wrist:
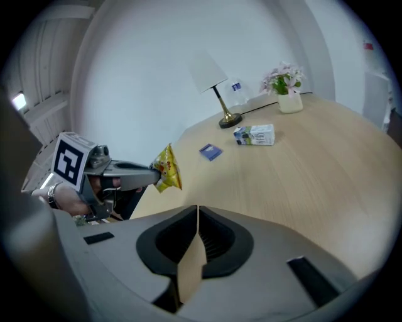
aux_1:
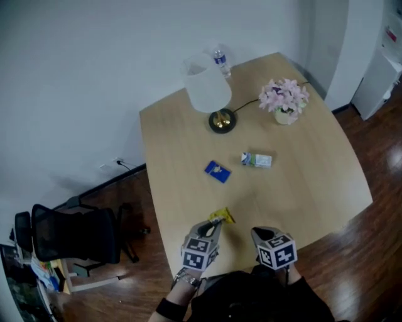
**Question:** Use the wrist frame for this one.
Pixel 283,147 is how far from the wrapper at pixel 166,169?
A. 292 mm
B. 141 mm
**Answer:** A

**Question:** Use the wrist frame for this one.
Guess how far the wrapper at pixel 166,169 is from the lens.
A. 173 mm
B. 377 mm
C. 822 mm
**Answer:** A

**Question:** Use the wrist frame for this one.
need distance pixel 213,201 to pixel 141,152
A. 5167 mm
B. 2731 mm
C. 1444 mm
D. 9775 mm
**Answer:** C

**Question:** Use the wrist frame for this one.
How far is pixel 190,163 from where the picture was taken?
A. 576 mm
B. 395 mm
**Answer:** B

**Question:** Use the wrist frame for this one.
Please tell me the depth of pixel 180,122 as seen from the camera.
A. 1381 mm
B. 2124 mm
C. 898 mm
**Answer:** C

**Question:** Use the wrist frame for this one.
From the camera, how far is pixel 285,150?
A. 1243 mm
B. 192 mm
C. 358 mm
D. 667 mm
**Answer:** B

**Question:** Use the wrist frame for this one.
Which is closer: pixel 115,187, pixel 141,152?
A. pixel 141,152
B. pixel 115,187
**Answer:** B

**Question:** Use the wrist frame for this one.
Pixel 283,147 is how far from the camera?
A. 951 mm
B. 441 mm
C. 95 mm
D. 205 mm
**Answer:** D

